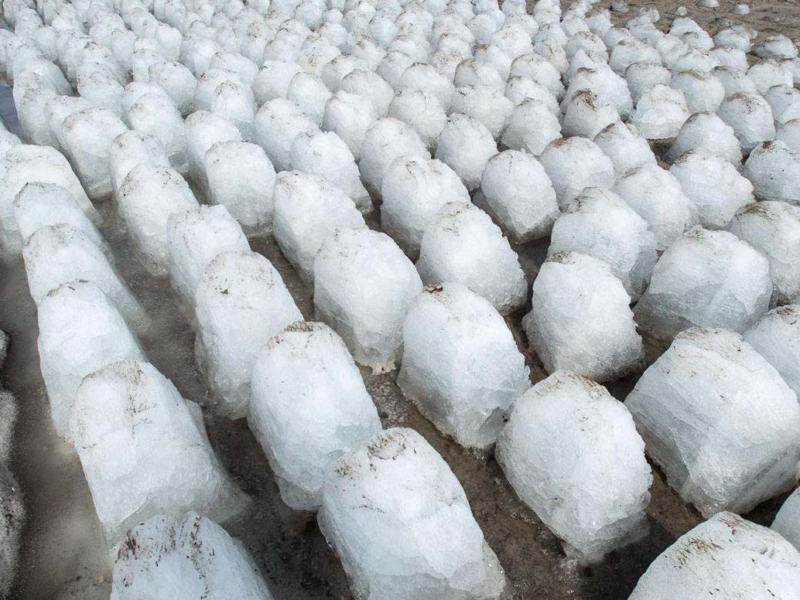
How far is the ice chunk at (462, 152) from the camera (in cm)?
284.2
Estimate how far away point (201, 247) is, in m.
2.135
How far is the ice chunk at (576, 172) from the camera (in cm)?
264.5
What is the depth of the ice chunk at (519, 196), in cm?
256.6
